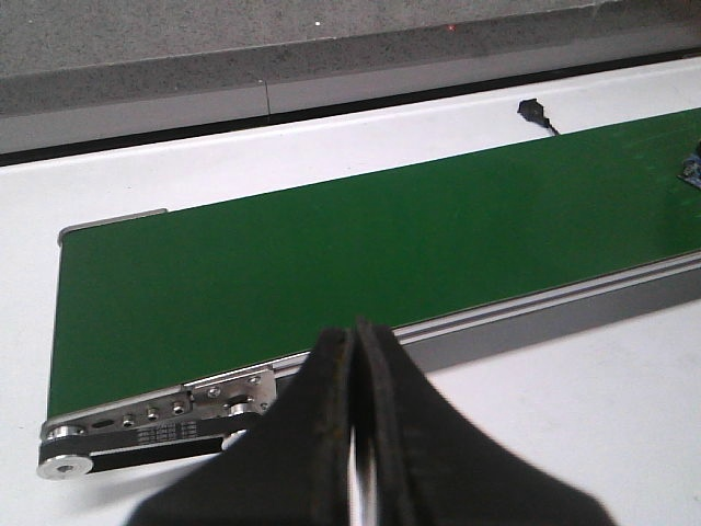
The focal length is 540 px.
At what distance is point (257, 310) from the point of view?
0.354m

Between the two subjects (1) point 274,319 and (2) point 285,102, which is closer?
(1) point 274,319

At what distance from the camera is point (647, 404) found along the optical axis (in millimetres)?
380

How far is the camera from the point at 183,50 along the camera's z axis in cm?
52.2

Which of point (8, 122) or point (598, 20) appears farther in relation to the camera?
point (598, 20)

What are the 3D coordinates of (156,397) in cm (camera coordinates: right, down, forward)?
(-11.3, 9.1, 31.2)

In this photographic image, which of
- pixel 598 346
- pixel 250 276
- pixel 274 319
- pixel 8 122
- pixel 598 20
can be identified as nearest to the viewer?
pixel 274 319

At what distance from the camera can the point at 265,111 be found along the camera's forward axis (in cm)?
59.6

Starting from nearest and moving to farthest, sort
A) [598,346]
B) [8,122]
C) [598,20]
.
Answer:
1. [598,346]
2. [8,122]
3. [598,20]

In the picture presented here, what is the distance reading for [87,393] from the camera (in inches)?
12.36

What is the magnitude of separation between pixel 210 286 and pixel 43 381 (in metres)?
0.150

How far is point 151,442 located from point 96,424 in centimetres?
3.3

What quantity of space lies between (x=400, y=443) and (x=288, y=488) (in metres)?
0.017

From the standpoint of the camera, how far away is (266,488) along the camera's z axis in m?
0.061

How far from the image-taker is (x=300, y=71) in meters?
0.561

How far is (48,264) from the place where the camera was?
1.537 ft

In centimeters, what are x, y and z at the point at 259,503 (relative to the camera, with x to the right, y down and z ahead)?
(-1.0, 2.8, 5.8)

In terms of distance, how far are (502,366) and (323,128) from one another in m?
0.326

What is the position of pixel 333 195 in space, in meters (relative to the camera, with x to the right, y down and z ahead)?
(-0.014, -0.034, 0.427)

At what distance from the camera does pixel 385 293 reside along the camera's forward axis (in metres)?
0.363

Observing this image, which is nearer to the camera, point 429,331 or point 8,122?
point 429,331

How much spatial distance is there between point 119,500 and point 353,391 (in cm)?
30.7
